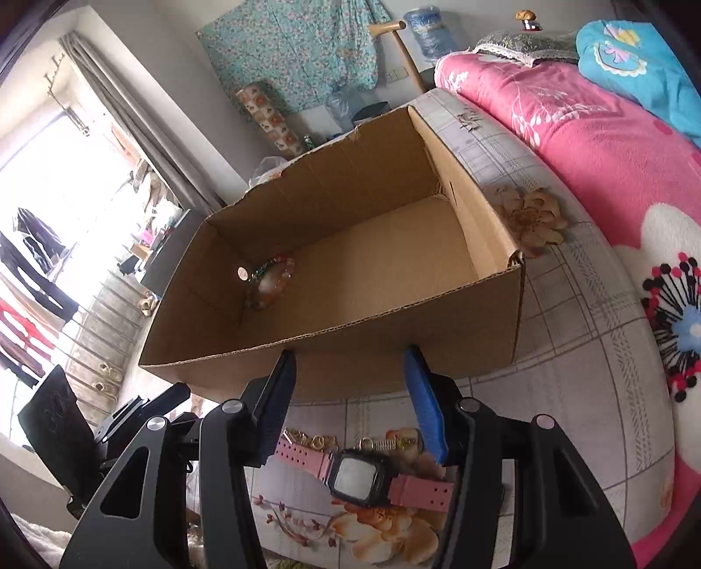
How far is the point at (355, 264) from where the picture was taken?
A: 28.7 cm
B: 14.2 cm
C: 7.0 cm
A

How far is the point at (168, 391) from where the picture was taken?
A: 7.4 cm
B: 11.7 cm
C: 29.4 cm
D: 18.6 cm
D

How far is the point at (411, 210) from where the picture was taken?
A: 29.1 cm
B: 71.2 cm
C: 45.5 cm
D: 18.6 cm
A

How far is the point at (291, 408) from where the picture was taken?
A: 2.3 cm
B: 4.9 cm
C: 22.9 cm
D: 10.6 cm
C

How far is the point at (391, 513) from where the picture was taken?
A: 21.6 cm
B: 8.6 cm
C: 13.7 cm
D: 5.4 cm
C

How far is the point at (196, 437) from where the picture was taken?
A: 4.6 cm
B: 6.7 cm
B

